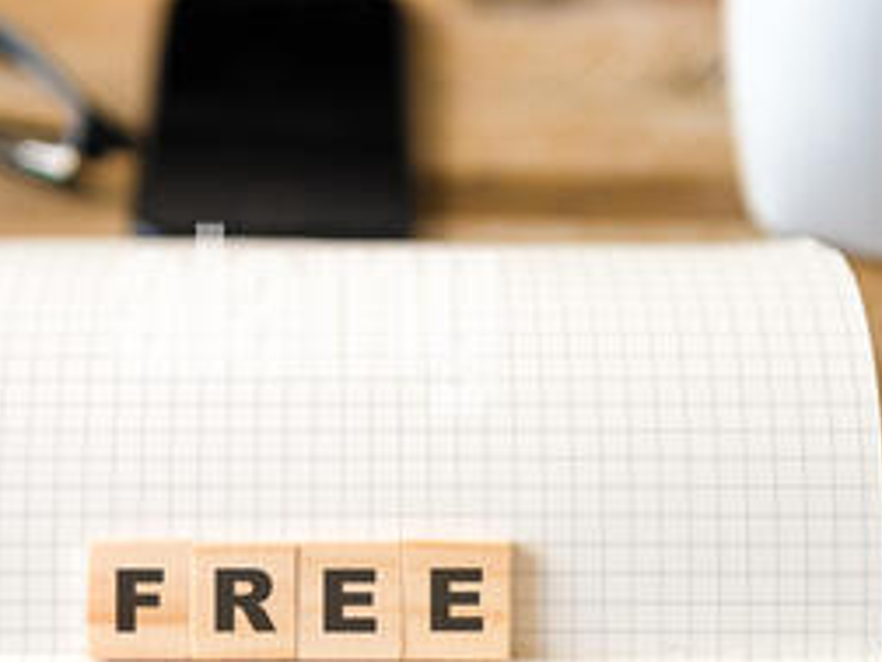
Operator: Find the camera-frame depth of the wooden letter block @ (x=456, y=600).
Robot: Roughly 0.460 metres
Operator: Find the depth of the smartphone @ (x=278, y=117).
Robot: Roughly 0.592 metres
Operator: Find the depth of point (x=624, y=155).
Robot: Roughly 0.603 metres
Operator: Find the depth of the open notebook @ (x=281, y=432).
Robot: Roughly 0.464 metres
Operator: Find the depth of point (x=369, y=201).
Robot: Roughly 0.571 metres
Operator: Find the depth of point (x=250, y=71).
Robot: Roughly 0.608 metres
